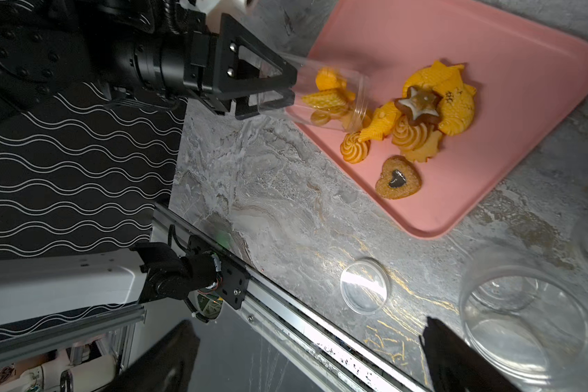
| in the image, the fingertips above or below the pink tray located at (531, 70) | Below. |
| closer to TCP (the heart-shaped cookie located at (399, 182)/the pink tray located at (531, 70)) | The heart-shaped cookie. |
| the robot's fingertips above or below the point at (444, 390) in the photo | Above. |
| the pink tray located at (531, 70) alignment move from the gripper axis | Right: 213 mm and up: 93 mm. |
